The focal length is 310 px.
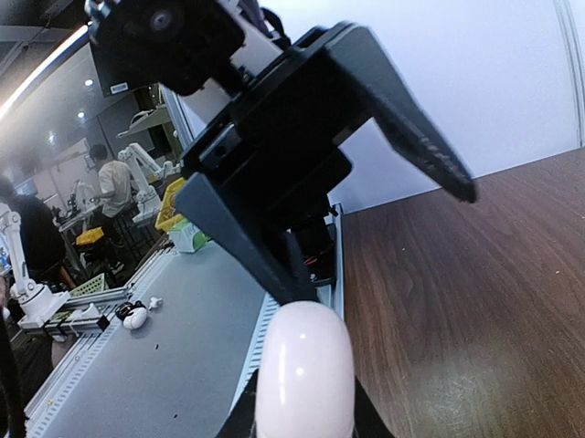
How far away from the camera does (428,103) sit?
2.017 feet

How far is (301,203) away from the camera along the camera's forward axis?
16.2 centimetres

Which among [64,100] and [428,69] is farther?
[64,100]

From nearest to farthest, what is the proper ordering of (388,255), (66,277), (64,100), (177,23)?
(177,23) → (388,255) → (66,277) → (64,100)

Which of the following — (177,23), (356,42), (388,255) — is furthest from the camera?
(388,255)

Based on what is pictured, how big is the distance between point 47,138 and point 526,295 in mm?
4520

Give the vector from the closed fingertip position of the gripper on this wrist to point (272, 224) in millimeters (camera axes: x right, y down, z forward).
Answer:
(-14, -51, 63)

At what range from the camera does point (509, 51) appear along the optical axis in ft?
1.762

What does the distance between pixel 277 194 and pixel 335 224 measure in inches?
18.85

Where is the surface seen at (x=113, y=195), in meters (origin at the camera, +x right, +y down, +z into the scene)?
(-1.982, -0.228, 2.955)

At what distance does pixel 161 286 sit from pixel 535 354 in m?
0.693

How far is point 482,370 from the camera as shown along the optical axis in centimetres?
23.6

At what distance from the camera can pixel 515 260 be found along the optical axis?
1.139 ft

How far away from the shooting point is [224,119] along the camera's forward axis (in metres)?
0.138

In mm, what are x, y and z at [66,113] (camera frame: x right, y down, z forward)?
(-3083, -1380, 3191)

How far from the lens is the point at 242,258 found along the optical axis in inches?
4.21

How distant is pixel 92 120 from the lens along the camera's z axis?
11.105 feet

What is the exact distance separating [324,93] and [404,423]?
0.269 metres

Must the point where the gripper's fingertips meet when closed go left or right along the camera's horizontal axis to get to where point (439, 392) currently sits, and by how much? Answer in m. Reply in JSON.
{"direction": "right", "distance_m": 0.131}

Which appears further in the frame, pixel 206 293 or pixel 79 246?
pixel 79 246

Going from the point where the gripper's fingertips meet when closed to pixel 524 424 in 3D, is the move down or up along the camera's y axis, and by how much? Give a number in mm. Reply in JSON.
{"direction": "down", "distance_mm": 118}

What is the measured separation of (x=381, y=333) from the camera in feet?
1.102

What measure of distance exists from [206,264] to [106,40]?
65.0 centimetres

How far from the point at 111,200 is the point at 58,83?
2028mm

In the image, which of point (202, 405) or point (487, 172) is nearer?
point (202, 405)

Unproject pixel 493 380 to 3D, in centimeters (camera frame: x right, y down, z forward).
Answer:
(18.2, 15.3, 22.0)

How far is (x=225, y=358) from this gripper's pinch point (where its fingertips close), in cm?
33.3
